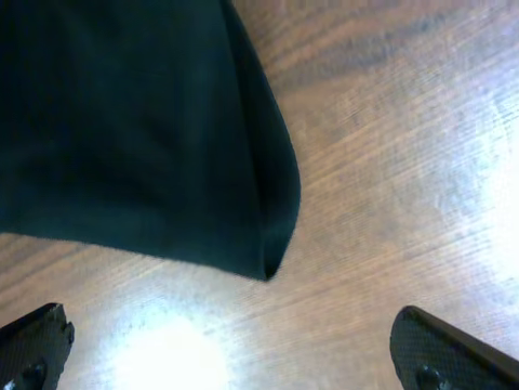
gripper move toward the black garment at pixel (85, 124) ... Left by 63 millimetres, up by 36 millimetres, forward by 77 millimetres.
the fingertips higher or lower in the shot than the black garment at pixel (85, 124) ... Lower.
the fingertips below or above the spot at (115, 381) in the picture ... Above.
